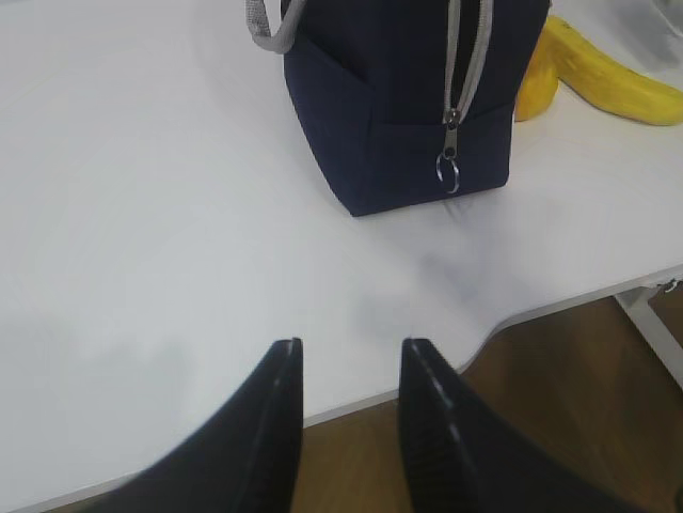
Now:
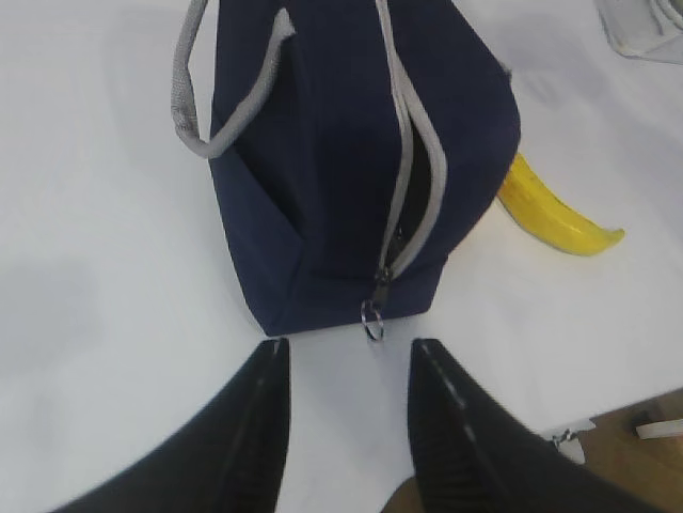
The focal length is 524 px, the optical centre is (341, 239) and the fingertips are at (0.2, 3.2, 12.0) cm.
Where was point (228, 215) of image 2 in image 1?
[305, 111]
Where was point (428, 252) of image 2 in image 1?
[491, 87]
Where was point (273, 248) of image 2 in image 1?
[347, 114]
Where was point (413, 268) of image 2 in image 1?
[479, 110]
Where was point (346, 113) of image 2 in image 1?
out of view
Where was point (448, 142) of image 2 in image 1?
out of view
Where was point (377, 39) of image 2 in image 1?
out of view
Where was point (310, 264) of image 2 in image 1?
[381, 115]
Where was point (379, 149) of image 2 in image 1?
out of view
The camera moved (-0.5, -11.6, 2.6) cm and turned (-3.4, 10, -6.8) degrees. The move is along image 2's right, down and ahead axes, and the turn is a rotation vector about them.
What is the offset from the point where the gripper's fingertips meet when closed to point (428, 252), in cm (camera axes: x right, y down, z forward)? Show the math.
Match in image 1: (491, 87)
Lens distortion: small
With the camera's turn undone = (491, 87) rotated by (3.4, -10, 6.8) degrees = (416, 72)
Shift in y = 72 − 252 = -180 px
Pixels from centre = 72 − 239 = -167 px
Depth = (focal length × move down − pixels from centre × move ahead) ÷ shift = (524 × (-11.6) − (-167) × 2.6) ÷ (-180) = (-6078.4 − (-434.2)) ÷ (-180) = -5644.2 ÷ (-180) = 31.4 cm
Right of the camera = (x − centre x) × depth ÷ focal length = (428 − 341) × 31.4 ÷ 524 = 5.2 cm
Down from the camera = (y − centre y) × depth ÷ focal length = (252 − 239) × 31.4 ÷ 524 = 0.8 cm
From the fingertips = (right, down, depth) − fingertips = (5.2, 0.8, 31.4) − (0.2, 3.2, 12.0) = (5.0, -2.4, 19.4) cm
If I closed now, would that point be between the fingertips? no
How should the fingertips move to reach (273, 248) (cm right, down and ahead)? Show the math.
Match in image 1: (347, 114)
Lens distortion: small
With the camera's turn undone = (347, 114) rotated by (3.4, -10, 6.8) degrees = (272, 75)
Shift in y = 75 − 248 = -173 px
Pixels from centre = 75 − 239 = -164 px
Depth = (focal length × move down − pixels from centre × move ahead) ÷ shift = (524 × (-11.6) − (-164) × 2.6) ÷ (-173) = (-6078.4 − (-426.4)) ÷ (-173) = -5652 ÷ (-173) = 32.7 cm
Right of the camera = (x − centre x) × depth ÷ focal length = (273 − 341) × 32.7 ÷ 524 = -4.2 cm
Down from the camera = (y − centre y) × depth ÷ focal length = (248 − 239) × 32.7 ÷ 524 = 0.6 cm
From the fingertips = (right, down, depth) − fingertips = (-4.2, 0.6, 32.7) − (0.2, 3.2, 12.0) = (-4.4, -2.6, 20.7) cm
If I closed now, would that point be between the fingertips? no
